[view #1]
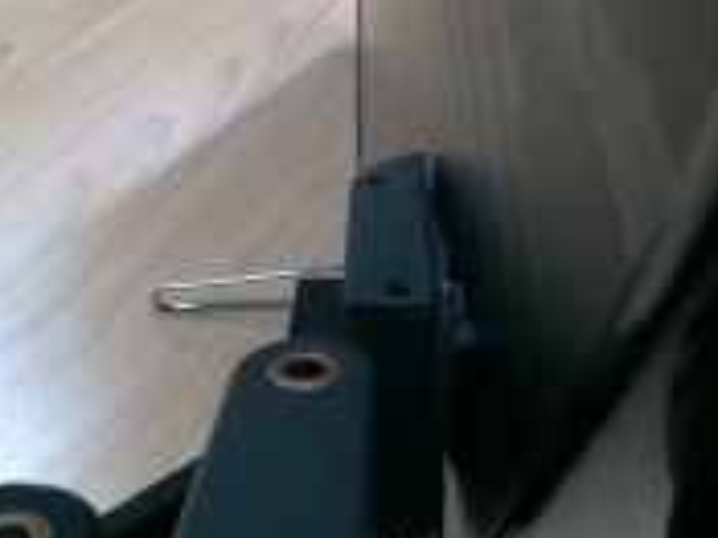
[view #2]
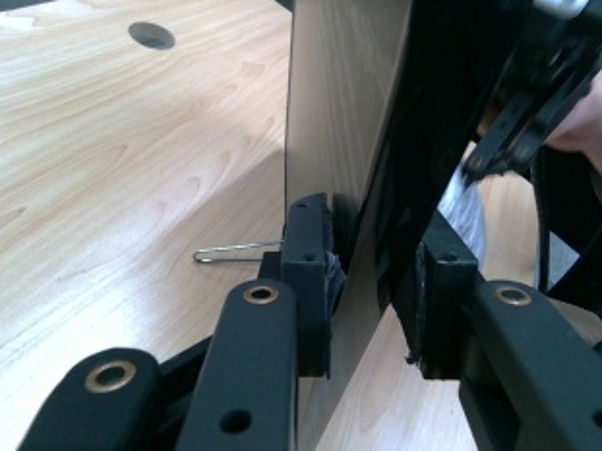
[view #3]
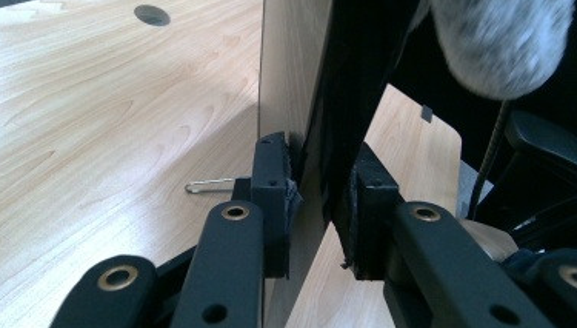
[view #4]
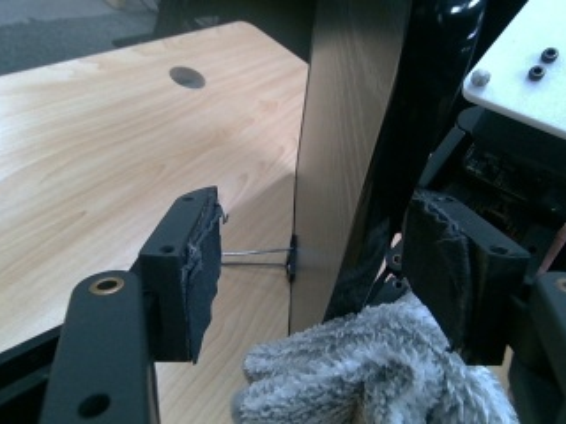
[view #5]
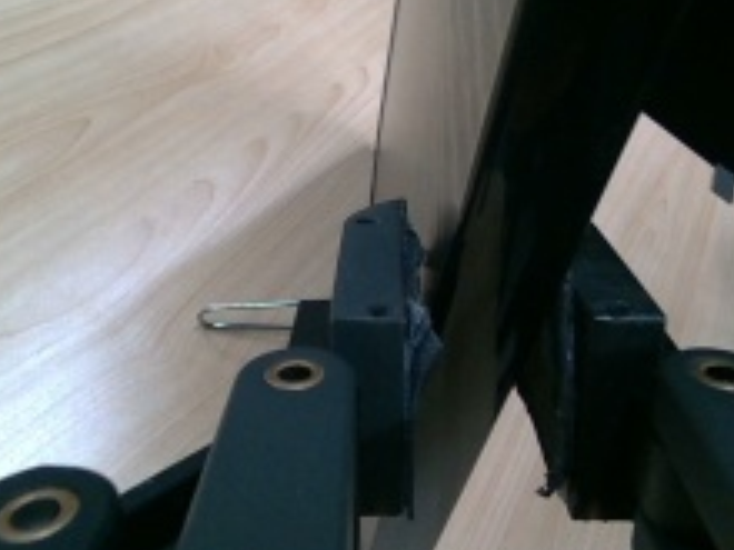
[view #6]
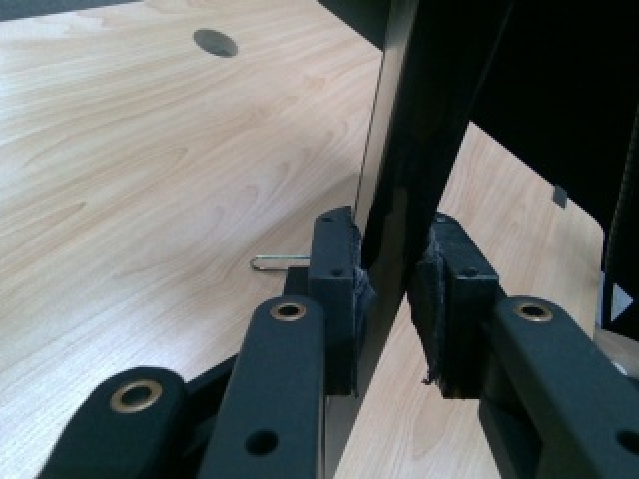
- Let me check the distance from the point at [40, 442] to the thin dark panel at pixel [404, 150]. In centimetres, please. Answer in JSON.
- {"answer_cm": 23.8}
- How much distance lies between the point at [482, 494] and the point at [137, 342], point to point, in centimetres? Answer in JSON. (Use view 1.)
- {"answer_cm": 23.0}
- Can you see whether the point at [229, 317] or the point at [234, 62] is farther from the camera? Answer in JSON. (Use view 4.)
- {"answer": "point at [234, 62]"}
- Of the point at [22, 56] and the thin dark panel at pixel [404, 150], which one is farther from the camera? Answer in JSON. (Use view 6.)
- {"answer": "point at [22, 56]"}
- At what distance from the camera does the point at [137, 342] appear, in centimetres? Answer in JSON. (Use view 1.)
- {"answer_cm": 30.1}
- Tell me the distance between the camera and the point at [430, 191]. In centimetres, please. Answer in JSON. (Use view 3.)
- {"answer_cm": 48.8}
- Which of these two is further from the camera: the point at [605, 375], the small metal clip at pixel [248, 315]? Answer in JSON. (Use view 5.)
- {"answer": "small metal clip at pixel [248, 315]"}
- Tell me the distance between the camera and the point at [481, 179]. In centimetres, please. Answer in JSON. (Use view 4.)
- {"answer_cm": 16.1}
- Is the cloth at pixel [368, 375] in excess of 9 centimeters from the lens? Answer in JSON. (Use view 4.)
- {"answer": true}
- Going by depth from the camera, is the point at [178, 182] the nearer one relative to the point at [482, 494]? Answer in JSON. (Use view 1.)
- {"answer": false}
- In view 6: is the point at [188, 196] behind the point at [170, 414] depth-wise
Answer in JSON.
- {"answer": true}
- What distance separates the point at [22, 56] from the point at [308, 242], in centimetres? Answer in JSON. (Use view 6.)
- {"answer_cm": 27.5}
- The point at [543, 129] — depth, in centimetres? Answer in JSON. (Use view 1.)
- {"answer_cm": 7.2}
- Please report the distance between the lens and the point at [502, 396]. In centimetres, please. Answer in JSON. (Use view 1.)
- {"answer_cm": 8.2}
